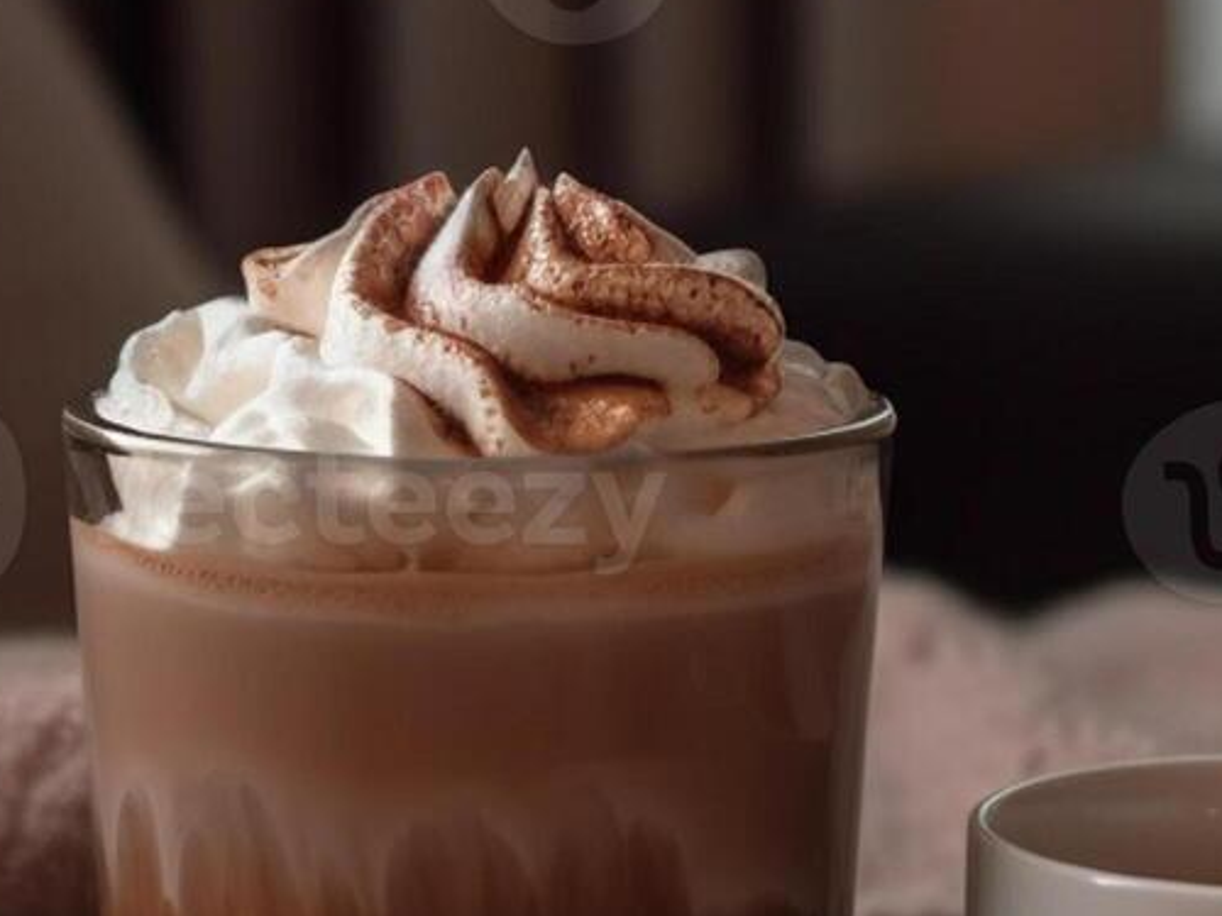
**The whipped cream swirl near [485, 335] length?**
82 mm

